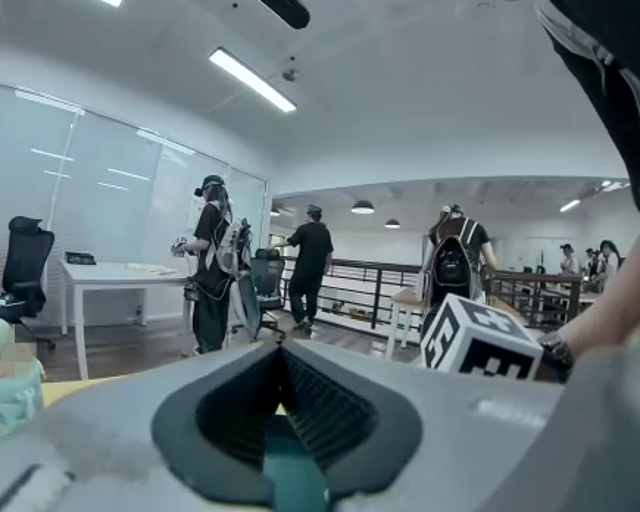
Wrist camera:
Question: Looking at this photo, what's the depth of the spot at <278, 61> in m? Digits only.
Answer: 2.13

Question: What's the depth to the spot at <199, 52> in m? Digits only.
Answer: 1.76

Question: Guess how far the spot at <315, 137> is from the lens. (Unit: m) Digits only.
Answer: 3.29

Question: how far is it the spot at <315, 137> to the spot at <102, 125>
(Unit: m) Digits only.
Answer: 2.97

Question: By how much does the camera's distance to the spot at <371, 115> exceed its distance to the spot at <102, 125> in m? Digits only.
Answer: 1.50

